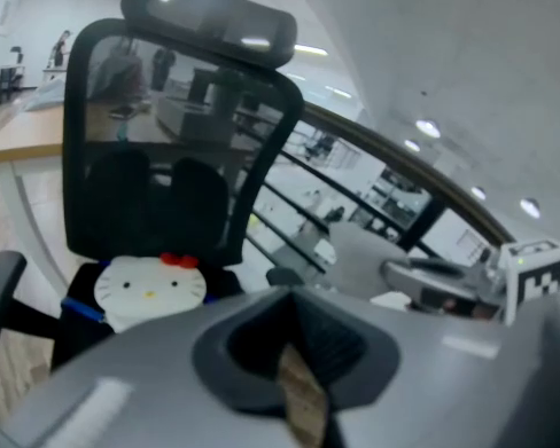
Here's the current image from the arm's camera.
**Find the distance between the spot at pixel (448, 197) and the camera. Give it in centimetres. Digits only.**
40.2

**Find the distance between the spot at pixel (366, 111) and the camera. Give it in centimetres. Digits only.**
382.2

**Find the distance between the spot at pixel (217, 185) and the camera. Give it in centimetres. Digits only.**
36.8

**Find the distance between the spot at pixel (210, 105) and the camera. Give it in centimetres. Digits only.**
28.6

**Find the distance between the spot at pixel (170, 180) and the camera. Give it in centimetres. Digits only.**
31.9

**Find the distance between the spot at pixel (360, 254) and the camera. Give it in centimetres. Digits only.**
20.6

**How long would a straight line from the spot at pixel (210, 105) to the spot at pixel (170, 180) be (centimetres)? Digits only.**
17.4

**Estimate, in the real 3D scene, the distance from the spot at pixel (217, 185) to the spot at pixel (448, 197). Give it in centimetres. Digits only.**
67.1

